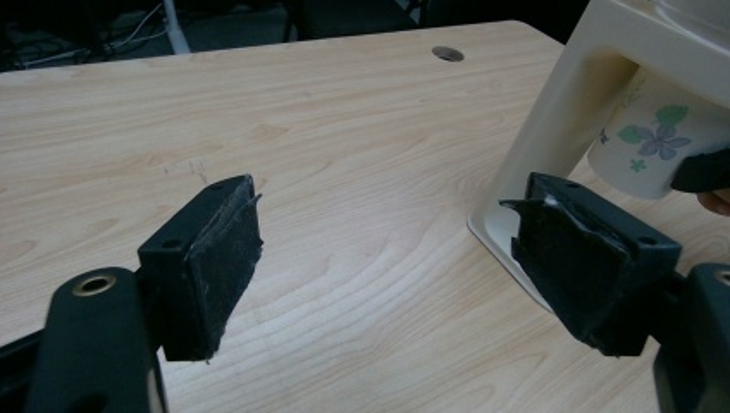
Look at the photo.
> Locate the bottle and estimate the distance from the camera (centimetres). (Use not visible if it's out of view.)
not visible
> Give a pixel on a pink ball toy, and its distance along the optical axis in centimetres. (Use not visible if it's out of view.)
not visible
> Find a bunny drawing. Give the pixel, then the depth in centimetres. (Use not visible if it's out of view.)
not visible
